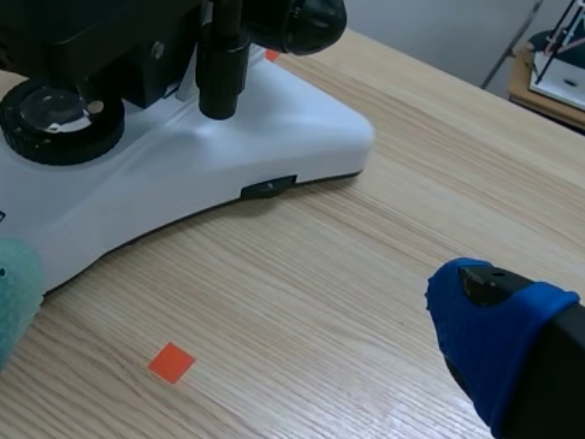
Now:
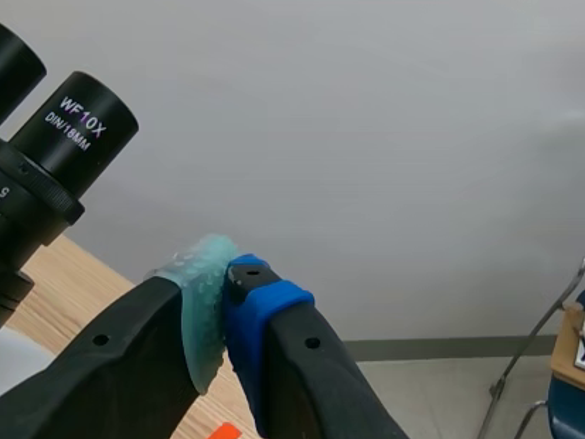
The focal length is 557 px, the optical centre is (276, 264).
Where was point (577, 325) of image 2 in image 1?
[528, 60]
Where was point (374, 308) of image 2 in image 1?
hidden
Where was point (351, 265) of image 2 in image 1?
hidden
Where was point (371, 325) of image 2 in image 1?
hidden
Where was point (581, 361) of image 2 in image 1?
[534, 85]
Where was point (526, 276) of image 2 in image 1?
[472, 41]
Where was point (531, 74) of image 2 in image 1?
out of view
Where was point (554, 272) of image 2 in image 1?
[498, 36]
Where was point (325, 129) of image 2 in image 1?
out of view
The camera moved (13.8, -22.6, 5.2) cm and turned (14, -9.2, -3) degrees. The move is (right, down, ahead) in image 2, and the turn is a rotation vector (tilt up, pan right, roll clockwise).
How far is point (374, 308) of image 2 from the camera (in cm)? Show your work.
In image 1: hidden, so can't triangulate
Estimated depth ≈ 141.3 cm
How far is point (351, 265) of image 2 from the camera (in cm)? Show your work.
In image 1: hidden, so can't triangulate
Estimated depth ≈ 131.1 cm
